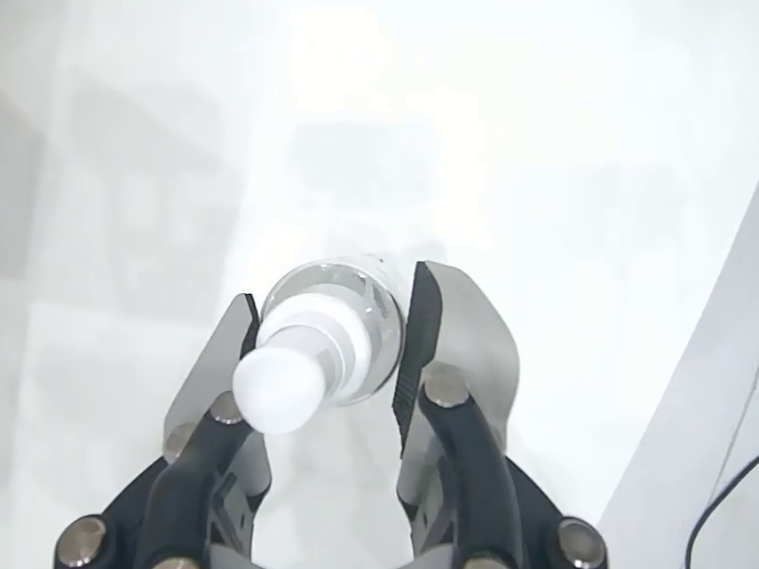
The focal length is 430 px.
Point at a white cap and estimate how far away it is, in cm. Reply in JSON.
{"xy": [311, 358], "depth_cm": 7.6}
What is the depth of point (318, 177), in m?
0.196
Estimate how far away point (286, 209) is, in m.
0.201
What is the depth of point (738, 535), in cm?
69.0
